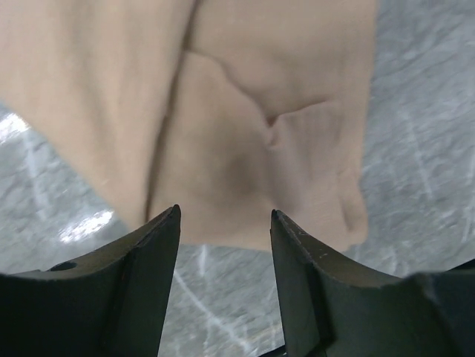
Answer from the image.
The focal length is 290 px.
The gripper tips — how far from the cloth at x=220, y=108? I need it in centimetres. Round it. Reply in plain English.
The gap from the gripper tips to the cloth at x=220, y=108 is around 8 centimetres.
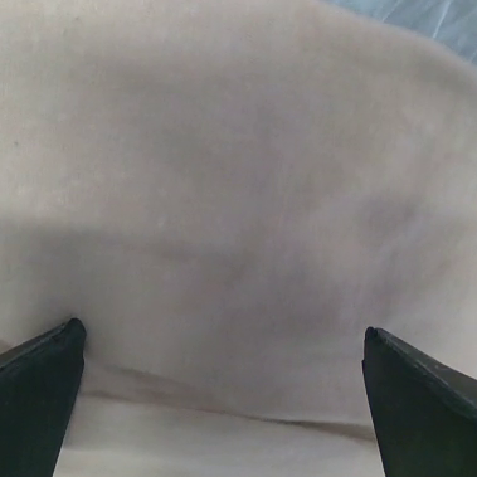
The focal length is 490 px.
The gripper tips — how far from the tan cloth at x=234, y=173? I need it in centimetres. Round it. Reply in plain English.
The gap from the gripper tips to the tan cloth at x=234, y=173 is around 5 centimetres.
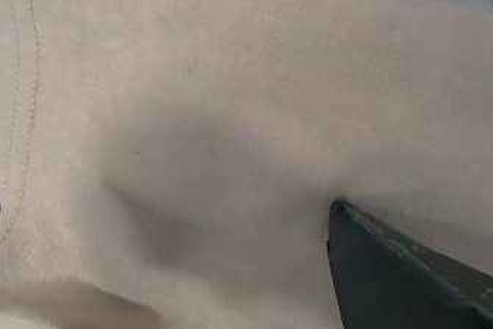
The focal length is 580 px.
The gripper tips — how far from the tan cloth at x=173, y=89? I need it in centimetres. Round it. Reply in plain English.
The gap from the gripper tips to the tan cloth at x=173, y=89 is around 3 centimetres.
